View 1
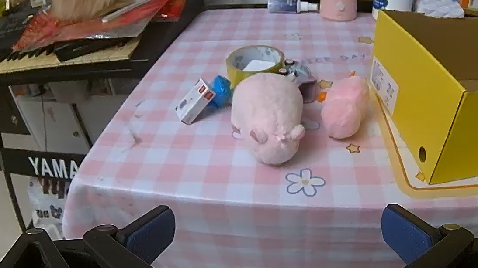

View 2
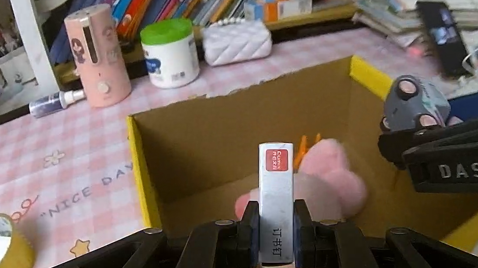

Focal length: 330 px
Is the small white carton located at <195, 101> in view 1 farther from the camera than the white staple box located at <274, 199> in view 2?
Yes

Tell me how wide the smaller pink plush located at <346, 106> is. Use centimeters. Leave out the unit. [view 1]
5.2

